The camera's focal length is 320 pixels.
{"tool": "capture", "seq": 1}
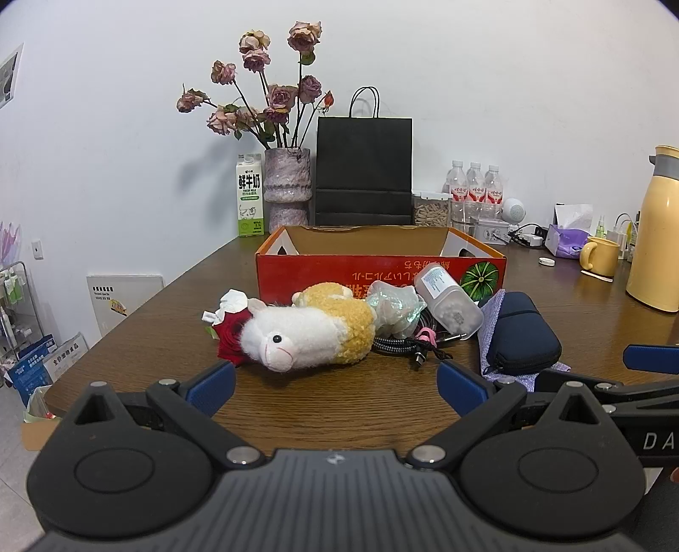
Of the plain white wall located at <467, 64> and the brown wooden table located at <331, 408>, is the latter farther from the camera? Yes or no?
No.

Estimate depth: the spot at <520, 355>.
24.3 centimeters.

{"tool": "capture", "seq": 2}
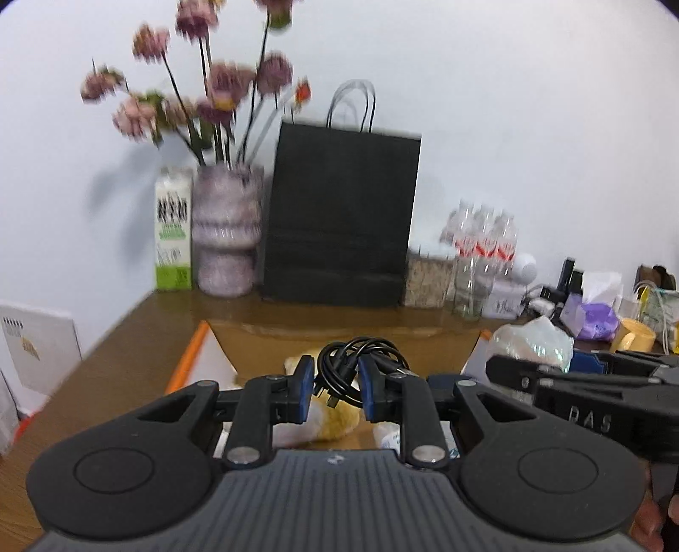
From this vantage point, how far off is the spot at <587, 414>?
8.3 centimeters.

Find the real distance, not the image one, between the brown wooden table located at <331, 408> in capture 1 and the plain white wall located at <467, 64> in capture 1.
102.8 centimeters.

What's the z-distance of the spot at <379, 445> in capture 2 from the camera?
22.5 centimeters.

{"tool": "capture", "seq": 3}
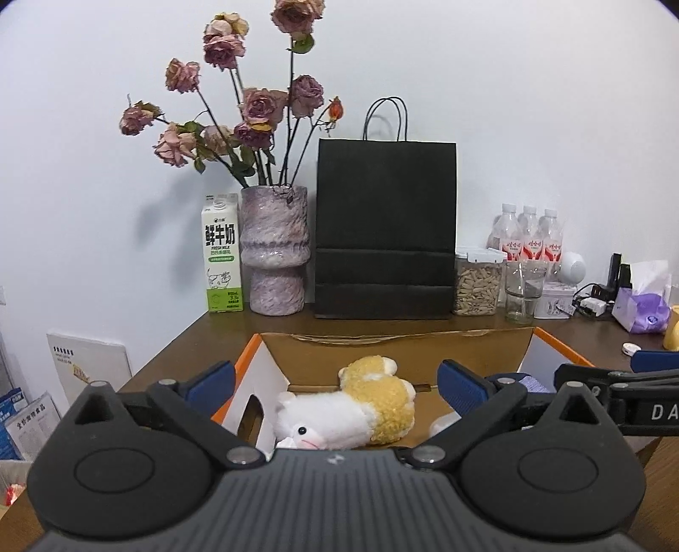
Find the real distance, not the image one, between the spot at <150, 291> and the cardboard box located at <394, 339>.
66.4 centimeters.

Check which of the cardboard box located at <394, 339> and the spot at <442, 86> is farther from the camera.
The spot at <442, 86>.

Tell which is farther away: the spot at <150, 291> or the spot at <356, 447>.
The spot at <150, 291>.

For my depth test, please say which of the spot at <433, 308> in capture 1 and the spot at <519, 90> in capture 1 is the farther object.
The spot at <519, 90> in capture 1.

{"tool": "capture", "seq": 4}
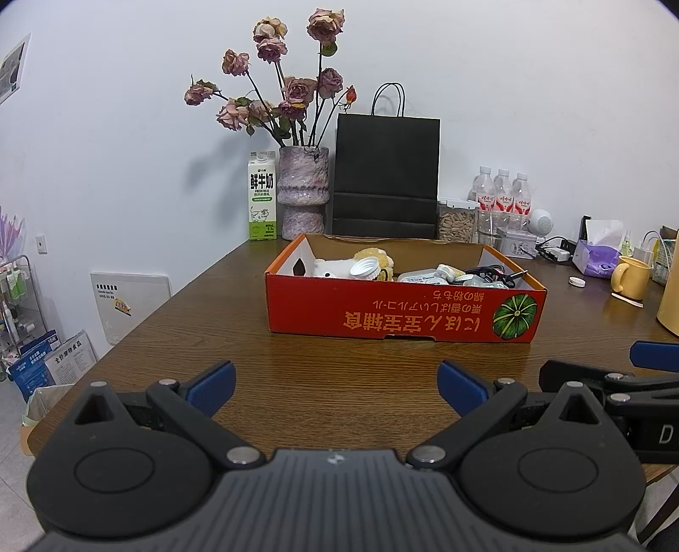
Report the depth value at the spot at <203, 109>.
79.3 centimeters.

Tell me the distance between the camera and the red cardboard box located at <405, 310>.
33.1 centimeters.

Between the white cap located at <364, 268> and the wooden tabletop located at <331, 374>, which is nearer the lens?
The wooden tabletop.

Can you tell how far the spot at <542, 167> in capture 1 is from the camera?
84.7 centimeters.

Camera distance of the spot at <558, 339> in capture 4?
34.6 centimeters.

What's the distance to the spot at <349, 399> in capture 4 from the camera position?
26.1 centimeters.

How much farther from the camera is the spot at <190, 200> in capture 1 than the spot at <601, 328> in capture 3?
45.7 centimeters.

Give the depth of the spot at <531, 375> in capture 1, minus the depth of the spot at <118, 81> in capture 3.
-33.9 centimeters.

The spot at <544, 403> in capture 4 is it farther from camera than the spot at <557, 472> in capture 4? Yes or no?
Yes.

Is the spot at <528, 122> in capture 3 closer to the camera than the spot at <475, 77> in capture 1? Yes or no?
Yes.

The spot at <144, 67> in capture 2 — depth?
49.0 centimeters.

